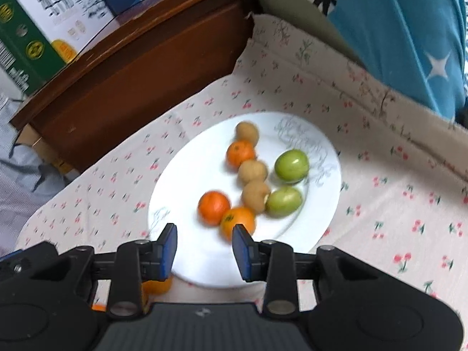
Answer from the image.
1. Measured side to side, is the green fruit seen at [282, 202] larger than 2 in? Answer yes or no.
no
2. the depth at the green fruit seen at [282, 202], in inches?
8.5 in from the camera.
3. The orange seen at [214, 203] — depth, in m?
Depth: 0.242 m.
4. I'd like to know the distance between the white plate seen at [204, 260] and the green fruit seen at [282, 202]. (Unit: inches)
approx 3.4 in
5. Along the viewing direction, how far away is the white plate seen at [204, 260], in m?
It's roughly 0.230 m from the lens.
